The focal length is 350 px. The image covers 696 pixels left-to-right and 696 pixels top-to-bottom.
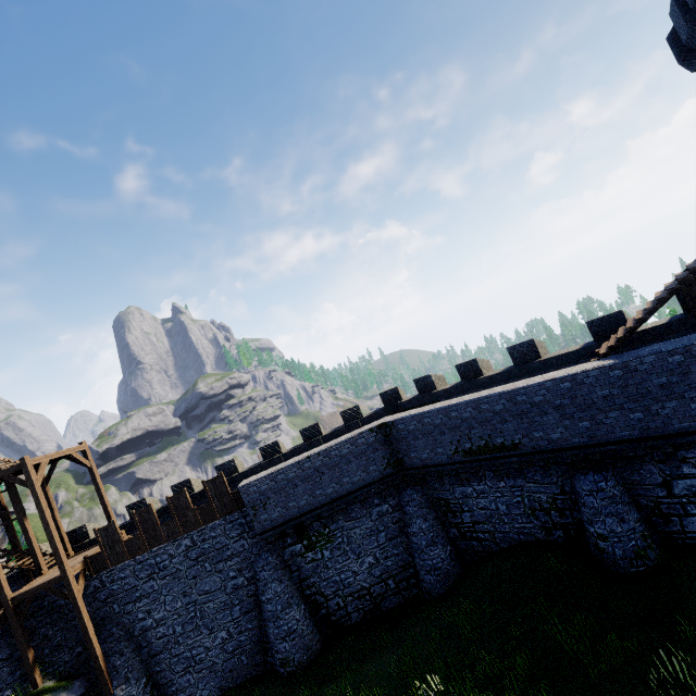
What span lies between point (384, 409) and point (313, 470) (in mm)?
6541

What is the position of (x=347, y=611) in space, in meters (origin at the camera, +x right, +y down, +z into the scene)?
(-0.03, 13.72, 18.11)

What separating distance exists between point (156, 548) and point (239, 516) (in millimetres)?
4595

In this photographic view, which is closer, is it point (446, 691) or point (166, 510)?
point (446, 691)

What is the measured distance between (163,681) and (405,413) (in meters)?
18.3

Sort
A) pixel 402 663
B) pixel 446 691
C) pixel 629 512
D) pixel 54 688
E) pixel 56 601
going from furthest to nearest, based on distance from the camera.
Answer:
pixel 56 601, pixel 54 688, pixel 402 663, pixel 629 512, pixel 446 691

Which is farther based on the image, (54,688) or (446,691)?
(54,688)

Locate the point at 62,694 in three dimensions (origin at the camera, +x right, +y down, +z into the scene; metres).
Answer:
(-13.27, 16.10, 16.17)

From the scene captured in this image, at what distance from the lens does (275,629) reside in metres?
16.7

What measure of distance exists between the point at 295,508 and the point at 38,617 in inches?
547

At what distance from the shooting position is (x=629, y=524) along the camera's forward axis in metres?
11.7

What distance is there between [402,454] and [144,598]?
15297mm

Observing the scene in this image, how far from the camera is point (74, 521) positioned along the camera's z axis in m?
73.6

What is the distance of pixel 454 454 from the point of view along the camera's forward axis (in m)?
15.9

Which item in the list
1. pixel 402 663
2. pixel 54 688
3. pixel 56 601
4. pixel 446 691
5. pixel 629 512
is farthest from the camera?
pixel 56 601

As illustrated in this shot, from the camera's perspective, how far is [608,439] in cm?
1189

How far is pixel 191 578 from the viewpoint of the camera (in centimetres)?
1806

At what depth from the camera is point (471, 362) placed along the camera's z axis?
1891 cm

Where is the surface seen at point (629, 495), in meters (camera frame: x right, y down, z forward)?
(9.81, 5.14, 12.14)

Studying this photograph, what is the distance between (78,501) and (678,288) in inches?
4140

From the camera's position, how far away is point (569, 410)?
12492mm

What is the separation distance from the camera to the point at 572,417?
1247 centimetres

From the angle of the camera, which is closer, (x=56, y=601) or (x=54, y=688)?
(x=54, y=688)
